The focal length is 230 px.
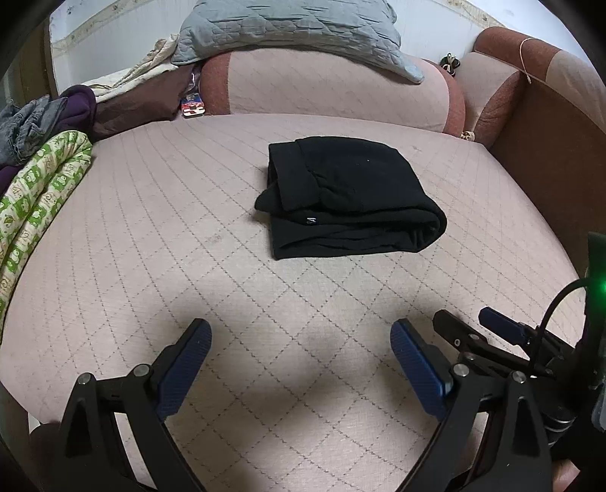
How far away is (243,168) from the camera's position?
0.330 metres

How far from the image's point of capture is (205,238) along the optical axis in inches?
9.61

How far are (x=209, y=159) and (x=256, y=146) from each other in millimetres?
87

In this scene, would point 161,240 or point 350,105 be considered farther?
point 350,105

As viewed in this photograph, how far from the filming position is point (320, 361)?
0.561 ft

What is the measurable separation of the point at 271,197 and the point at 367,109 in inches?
19.20

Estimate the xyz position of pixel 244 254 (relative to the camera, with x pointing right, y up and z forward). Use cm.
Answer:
(-5.9, 0.0, 23.5)

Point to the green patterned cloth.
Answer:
[34,211]

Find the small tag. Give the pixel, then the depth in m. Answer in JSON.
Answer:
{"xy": [311, 219], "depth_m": 0.220}

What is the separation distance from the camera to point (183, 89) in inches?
17.25

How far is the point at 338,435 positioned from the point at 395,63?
2.300 ft

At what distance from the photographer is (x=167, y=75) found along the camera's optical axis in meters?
0.394

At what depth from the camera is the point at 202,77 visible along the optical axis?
0.461 metres

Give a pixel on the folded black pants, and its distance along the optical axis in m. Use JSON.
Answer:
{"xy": [349, 197], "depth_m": 0.208}

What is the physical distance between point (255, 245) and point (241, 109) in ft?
1.558

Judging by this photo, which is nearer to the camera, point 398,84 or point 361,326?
point 361,326

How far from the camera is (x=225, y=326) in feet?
0.606

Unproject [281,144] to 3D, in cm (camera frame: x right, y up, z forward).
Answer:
(-2.6, 13.9, 27.3)

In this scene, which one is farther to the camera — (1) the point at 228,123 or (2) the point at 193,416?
(1) the point at 228,123

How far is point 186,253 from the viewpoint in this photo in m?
0.230
